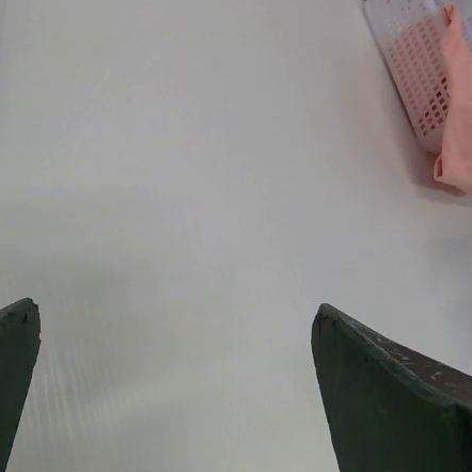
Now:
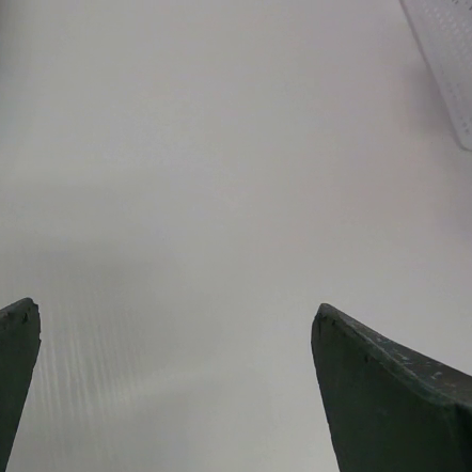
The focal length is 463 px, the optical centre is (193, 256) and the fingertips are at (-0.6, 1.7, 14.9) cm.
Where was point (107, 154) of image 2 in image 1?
[81, 165]
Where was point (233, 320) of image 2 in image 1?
[221, 328]
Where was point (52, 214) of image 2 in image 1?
[28, 225]
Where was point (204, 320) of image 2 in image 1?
[191, 328]
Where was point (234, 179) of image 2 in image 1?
[213, 189]
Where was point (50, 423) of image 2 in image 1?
[31, 432]
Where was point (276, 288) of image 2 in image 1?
[263, 296]
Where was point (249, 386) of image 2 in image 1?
[240, 391]
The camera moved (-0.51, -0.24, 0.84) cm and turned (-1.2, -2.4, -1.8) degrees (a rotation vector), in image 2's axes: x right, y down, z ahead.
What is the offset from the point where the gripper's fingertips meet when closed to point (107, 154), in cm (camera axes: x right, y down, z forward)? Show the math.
Match in image 1: (81, 165)
Lens distortion: small
Corrected for the turn = (81, 165) rotated by (1.2, 2.4, 1.8) degrees = (104, 153)
Parallax in x = 104 - 107 = -3 px, too small to triangulate
Estimated depth ≈ 34.6 cm
Right of the camera = (x - centre x) * depth / focal length = (107 - 193) * 34.6 / 463 = -6.4 cm
Down from the camera = (y - centre y) * depth / focal length = (154 - 256) * 34.6 / 463 = -7.6 cm
From the fingertips = (right, down, depth) - fingertips = (-6.4, -7.6, 34.6) - (-0.6, 1.7, 14.9) = (-5.8, -9.3, 19.7) cm
Between the fingers? no
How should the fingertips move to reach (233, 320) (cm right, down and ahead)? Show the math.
Match in image 1: (221, 328)
Lens distortion: small
Corrected for the turn = (221, 328) rotated by (1.2, 2.4, 1.8) degrees = (238, 319)
Parallax in x = 238 - 233 = 5 px, too small to triangulate
Estimated depth ≈ 35.0 cm
Right of the camera = (x - centre x) * depth / focal length = (233 - 193) * 35.0 / 463 = 3.0 cm
Down from the camera = (y - centre y) * depth / focal length = (320 - 256) * 35.0 / 463 = 4.8 cm
From the fingertips = (right, down, depth) - fingertips = (3.0, 4.8, 35.0) - (-0.6, 1.7, 14.9) = (3.6, 3.1, 20.1) cm
Between the fingers? no
